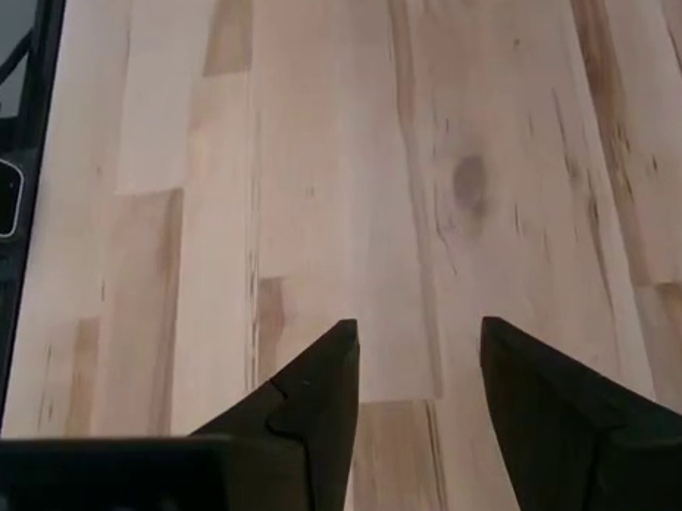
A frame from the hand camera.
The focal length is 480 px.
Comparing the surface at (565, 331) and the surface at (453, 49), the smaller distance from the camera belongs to the surface at (565, 331).
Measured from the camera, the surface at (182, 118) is 282 mm away.
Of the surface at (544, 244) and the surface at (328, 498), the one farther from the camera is the surface at (544, 244).
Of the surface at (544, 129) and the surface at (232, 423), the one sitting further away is the surface at (544, 129).
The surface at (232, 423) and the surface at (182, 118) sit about 253 mm from each other.
